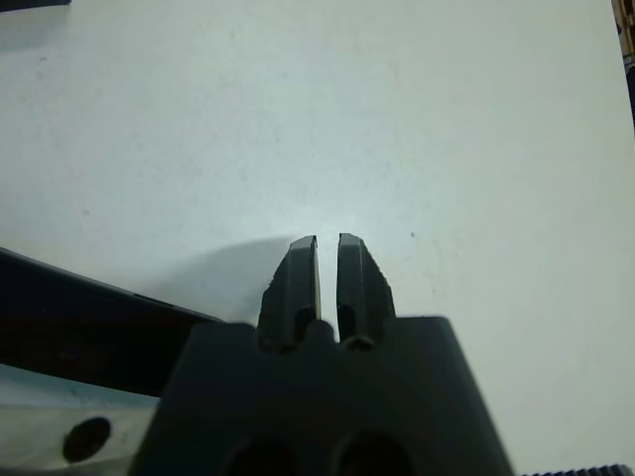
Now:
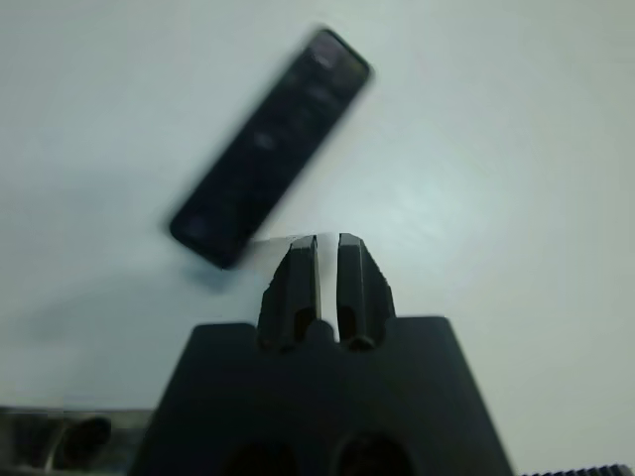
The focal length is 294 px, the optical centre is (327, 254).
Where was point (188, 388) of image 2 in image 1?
on the gripper
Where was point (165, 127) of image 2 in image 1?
out of view
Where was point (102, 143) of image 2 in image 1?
out of view
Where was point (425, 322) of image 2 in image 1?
on the gripper
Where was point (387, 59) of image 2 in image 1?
[60, 228]
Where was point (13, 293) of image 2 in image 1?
out of view
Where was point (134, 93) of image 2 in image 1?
out of view
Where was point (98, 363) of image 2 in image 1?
out of view
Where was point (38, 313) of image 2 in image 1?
out of view
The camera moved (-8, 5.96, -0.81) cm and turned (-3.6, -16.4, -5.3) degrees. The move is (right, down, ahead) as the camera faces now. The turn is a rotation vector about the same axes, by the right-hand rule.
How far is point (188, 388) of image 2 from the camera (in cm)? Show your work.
Same point in image 1: it moves with the camera, so can't triangulate
Depth ≈ 5.1 cm
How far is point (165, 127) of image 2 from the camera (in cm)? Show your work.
Same point in image 1: out of view, so can't triangulate
Depth ≈ 10.6 cm
